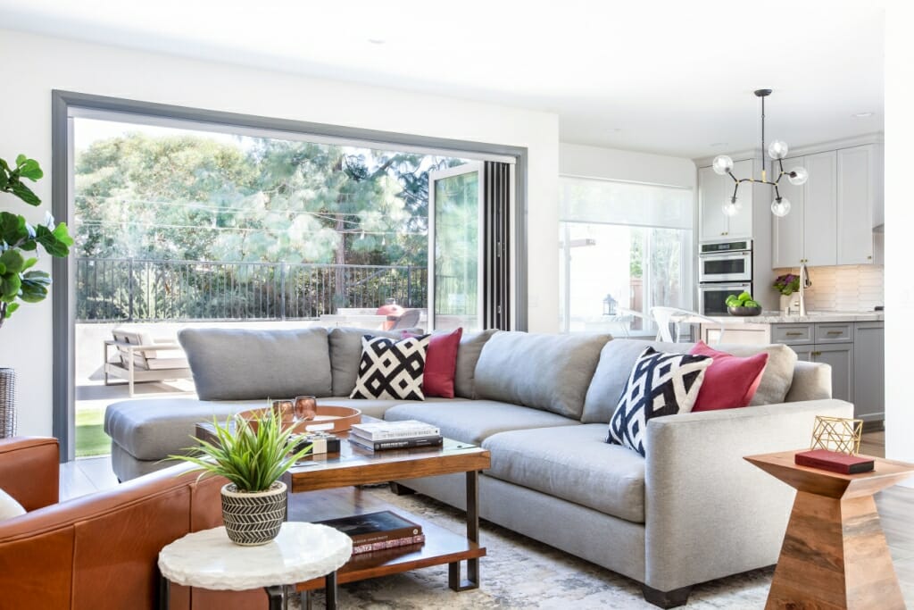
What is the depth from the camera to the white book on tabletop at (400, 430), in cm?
268.6
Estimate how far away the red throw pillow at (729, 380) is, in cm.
279.3
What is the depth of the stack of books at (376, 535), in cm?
263.3
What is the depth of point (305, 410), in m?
3.137
